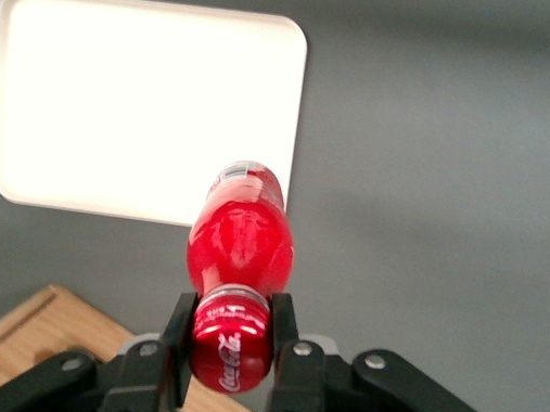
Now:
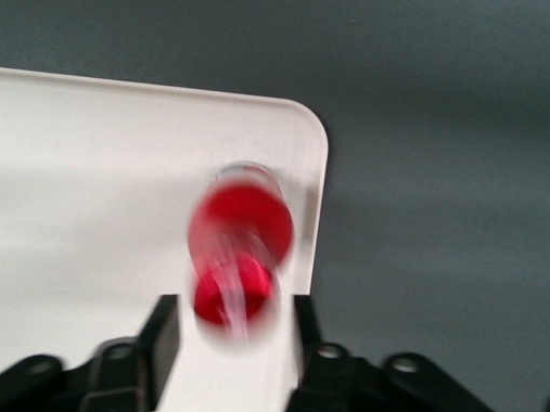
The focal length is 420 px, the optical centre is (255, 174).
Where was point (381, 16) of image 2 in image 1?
out of view
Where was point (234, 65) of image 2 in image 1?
out of view
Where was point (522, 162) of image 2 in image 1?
[423, 60]
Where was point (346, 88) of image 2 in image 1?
[315, 13]
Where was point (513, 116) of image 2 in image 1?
[418, 32]
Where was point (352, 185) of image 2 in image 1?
[318, 73]
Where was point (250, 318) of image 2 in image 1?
moved
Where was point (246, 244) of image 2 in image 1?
moved
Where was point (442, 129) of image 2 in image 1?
[373, 39]
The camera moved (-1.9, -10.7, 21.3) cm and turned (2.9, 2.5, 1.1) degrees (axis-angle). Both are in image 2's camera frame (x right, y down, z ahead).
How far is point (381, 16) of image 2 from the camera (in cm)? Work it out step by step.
Match in image 1: out of view, so can't triangulate
Estimated depth ≈ 29.6 cm
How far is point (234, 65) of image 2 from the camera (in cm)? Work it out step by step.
Match in image 1: out of view, so can't triangulate
Estimated depth ≈ 29.7 cm
